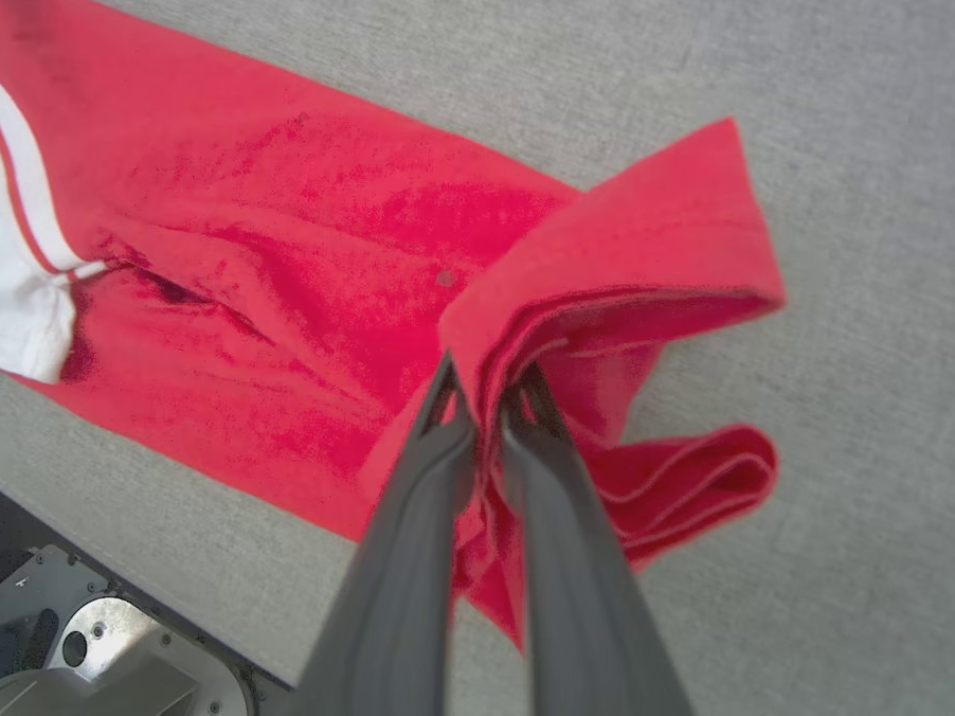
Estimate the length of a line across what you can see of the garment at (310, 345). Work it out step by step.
Actual size ≈ 14.9 cm
Endpoints: (274, 503), (366, 103)
Size in the image = √((366 - 274)² + (503 - 103)²) = 410 px
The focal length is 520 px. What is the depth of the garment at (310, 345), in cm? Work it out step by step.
Distance from the camera = focal length · actual size / size in the image = 520 · 14.9 / 410 = 18.9 cm
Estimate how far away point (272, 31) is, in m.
0.204
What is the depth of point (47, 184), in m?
0.189
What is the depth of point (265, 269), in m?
0.178
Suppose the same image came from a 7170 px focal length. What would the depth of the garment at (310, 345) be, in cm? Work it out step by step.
Distance from the camera = focal length · actual size / size in the image = 7170 · 14.9 / 410 = 260.6 cm
